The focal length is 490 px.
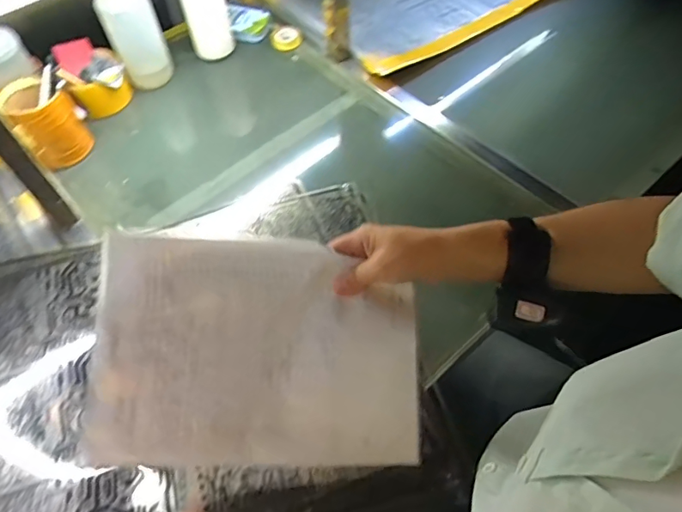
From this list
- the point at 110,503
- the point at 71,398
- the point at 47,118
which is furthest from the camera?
the point at 47,118

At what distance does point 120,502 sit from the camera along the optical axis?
1.501 feet

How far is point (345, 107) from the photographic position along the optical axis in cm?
84.3

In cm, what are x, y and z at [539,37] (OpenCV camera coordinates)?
(56.7, -62.3, 141.1)

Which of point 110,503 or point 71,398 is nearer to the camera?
point 110,503

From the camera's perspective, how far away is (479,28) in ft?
3.453

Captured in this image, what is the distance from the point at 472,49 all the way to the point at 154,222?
109.7 centimetres

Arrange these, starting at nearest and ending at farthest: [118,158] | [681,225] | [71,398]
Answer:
[681,225], [71,398], [118,158]

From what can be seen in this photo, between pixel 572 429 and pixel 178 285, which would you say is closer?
pixel 572 429

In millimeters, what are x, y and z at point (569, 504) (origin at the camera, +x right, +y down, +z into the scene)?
(127, 139, 276)

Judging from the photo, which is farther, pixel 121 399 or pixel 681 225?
pixel 121 399

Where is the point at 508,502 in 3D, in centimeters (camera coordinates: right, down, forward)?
(11.1, 16.2, 32.6)

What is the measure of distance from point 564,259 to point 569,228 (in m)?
0.029

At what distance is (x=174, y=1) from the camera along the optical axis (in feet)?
2.471

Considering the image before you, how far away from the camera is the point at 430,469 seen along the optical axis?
0.464m

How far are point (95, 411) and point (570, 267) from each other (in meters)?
0.465

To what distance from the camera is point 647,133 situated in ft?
4.728

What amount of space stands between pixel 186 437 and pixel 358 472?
0.164 metres

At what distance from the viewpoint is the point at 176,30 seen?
0.801 meters

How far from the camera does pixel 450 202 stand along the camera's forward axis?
94.4 centimetres

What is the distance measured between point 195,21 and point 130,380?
23.81 inches

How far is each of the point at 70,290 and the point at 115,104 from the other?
0.328 meters

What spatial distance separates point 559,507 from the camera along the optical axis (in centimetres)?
28.1
